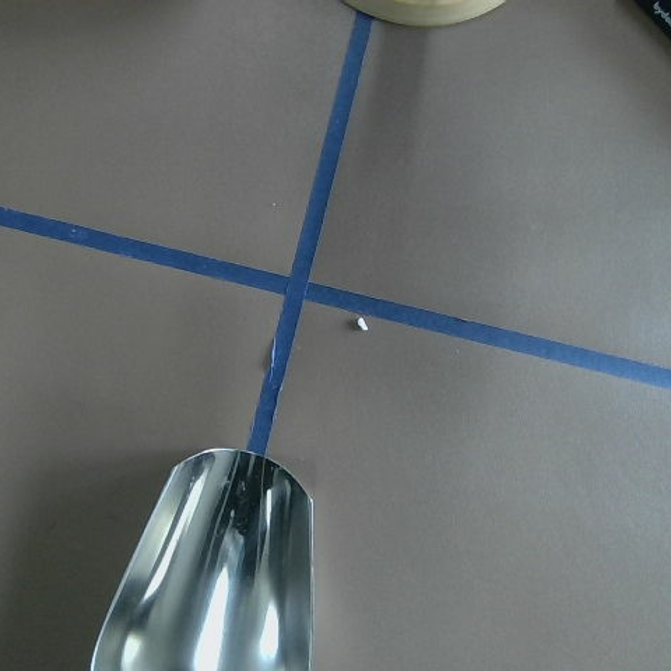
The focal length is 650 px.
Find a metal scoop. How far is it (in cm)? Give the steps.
Location: (214, 593)
Edges: (132, 559), (311, 559)
Apparent size = 311 - 132 = 179 px
Real size ≈ 8.7 cm
Distance from the camera = focal length × real size / apparent size = 650 × 8.7 / 179 = 31.6 cm
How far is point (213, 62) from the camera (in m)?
0.354
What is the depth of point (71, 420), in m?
0.335
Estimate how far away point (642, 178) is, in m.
0.348
